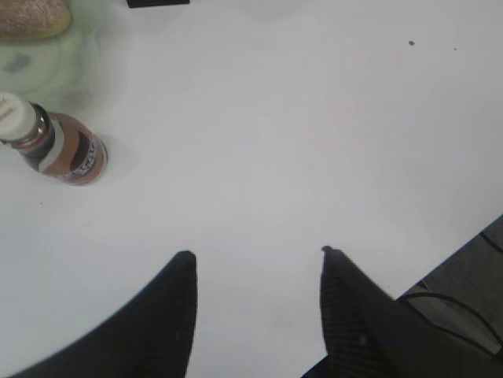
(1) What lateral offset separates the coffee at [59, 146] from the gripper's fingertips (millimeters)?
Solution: 160 millimeters left
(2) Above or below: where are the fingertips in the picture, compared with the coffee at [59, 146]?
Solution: below
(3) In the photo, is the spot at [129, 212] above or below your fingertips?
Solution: above
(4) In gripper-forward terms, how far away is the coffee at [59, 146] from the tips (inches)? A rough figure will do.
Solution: 8 inches
